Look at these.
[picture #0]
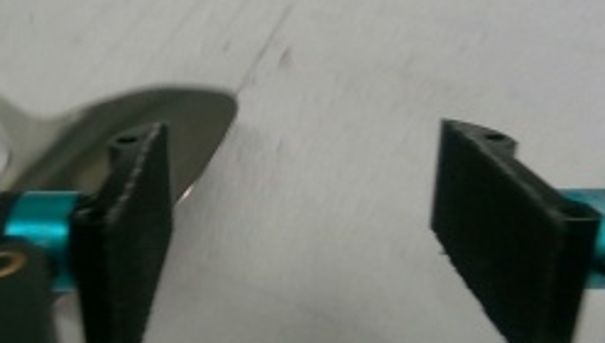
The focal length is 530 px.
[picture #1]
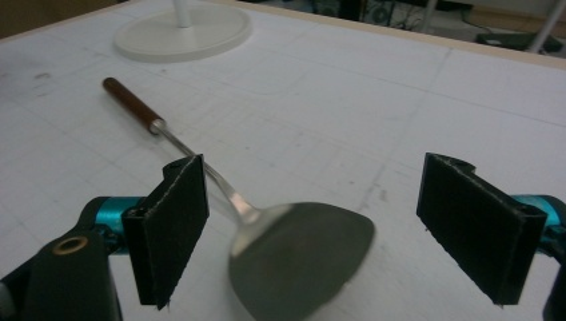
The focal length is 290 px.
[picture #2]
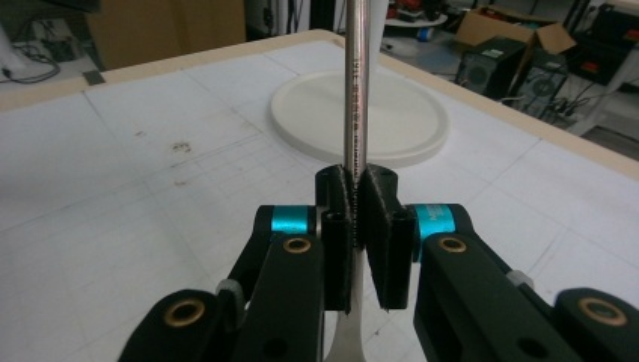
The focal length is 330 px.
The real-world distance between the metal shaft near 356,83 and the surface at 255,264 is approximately 7 centimeters.
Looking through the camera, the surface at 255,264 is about 7 centimeters away.
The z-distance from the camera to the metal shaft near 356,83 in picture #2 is 11 centimeters.
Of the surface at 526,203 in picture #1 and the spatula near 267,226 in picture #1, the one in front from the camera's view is the surface at 526,203 in picture #1.
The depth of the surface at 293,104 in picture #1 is 30 centimeters.
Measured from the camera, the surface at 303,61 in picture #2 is 51 centimeters away.
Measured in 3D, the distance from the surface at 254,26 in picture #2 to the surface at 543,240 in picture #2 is 226 centimeters.
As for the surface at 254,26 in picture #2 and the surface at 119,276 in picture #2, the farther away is the surface at 254,26 in picture #2.
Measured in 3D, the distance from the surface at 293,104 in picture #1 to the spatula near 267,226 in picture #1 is 15 centimeters.
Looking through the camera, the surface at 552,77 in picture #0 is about 19 centimeters away.
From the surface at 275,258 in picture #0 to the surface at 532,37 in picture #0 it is 13 centimeters.
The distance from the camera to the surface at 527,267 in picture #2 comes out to 24 centimeters.
